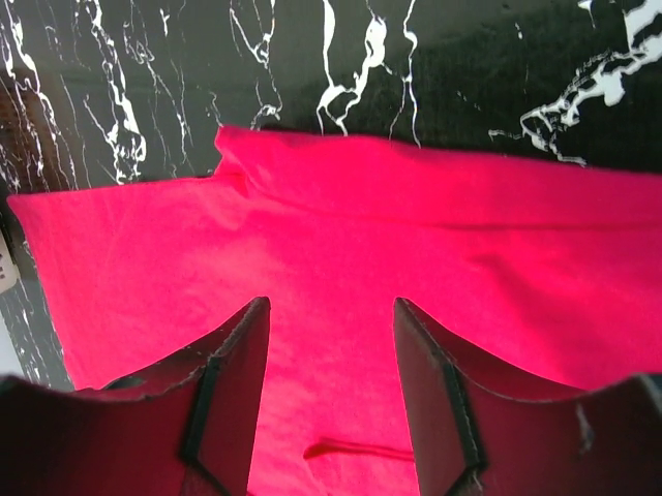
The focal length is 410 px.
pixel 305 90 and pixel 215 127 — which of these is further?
pixel 215 127

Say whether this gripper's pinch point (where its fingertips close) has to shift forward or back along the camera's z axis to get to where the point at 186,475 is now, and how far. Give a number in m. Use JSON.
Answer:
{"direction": "back", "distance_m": 0.081}

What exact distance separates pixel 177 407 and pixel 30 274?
61.1 centimetres

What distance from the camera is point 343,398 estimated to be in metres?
0.261

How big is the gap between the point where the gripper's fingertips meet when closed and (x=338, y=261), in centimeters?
8.4

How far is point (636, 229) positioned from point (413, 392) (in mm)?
106

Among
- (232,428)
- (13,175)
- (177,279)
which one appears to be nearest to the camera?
(232,428)

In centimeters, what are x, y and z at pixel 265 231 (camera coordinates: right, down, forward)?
(-4.4, -1.3, 25.7)

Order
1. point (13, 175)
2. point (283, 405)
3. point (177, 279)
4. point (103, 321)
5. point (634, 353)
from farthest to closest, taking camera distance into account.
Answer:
point (13, 175) > point (103, 321) > point (177, 279) > point (283, 405) > point (634, 353)

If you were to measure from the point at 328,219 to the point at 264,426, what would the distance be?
0.192 meters

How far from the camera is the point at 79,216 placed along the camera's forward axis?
40.6 cm

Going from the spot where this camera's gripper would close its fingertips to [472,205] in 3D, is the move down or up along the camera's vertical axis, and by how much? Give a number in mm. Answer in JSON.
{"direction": "up", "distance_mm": 40}

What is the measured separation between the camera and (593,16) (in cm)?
14.2

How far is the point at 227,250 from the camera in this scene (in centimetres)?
28.7

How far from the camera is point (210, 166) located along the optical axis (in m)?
0.278

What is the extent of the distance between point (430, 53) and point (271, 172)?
100mm

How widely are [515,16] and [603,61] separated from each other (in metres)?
0.037

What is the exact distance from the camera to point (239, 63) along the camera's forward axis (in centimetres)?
23.8

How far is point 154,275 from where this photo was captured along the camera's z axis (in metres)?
0.354

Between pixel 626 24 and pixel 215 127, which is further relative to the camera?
pixel 215 127

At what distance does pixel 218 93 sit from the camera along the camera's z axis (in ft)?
0.833

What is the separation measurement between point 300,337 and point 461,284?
0.395ft

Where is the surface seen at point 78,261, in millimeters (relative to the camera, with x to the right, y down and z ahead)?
(-281, 10, 438)

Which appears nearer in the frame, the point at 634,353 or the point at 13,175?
the point at 634,353

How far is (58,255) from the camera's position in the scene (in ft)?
1.525

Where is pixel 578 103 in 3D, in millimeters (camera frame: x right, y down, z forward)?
(92, -56, 151)

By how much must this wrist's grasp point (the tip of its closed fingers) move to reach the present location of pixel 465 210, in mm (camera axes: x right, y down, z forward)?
(60, -38, 32)
